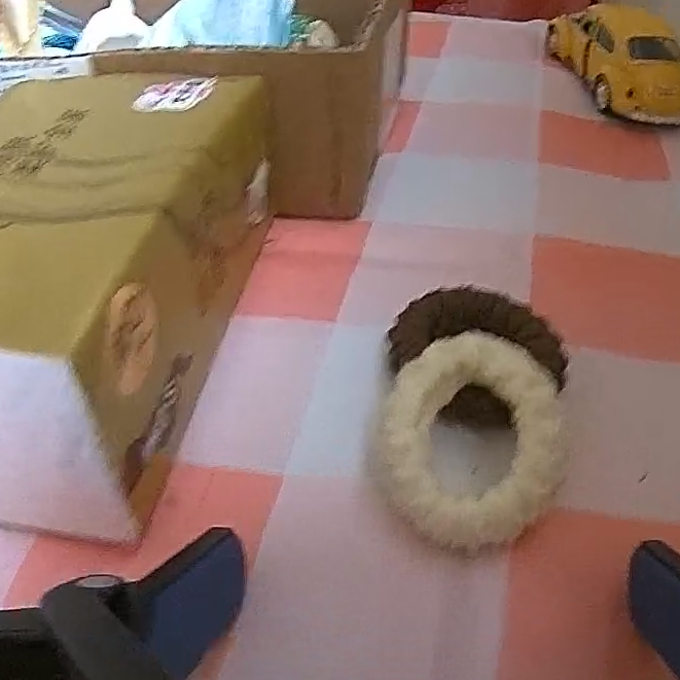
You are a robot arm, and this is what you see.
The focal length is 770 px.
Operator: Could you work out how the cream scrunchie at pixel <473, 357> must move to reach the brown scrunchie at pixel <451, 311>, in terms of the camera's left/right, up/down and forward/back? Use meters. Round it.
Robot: left 0.00, then up 0.01, then forward 0.03
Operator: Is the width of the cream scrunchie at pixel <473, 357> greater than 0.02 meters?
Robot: yes
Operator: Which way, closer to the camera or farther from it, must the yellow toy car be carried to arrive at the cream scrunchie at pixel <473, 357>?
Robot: closer
